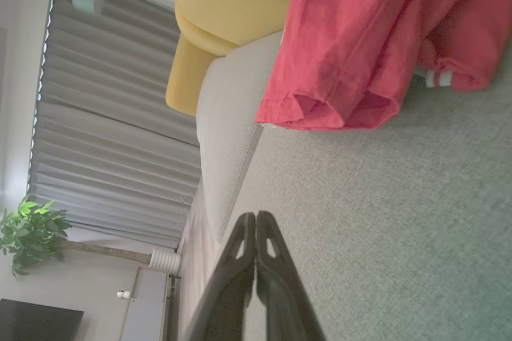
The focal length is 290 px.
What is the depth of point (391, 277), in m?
0.15
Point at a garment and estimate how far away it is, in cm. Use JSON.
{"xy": [386, 18], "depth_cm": 12.6}
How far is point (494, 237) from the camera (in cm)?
11.5
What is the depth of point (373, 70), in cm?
13.6
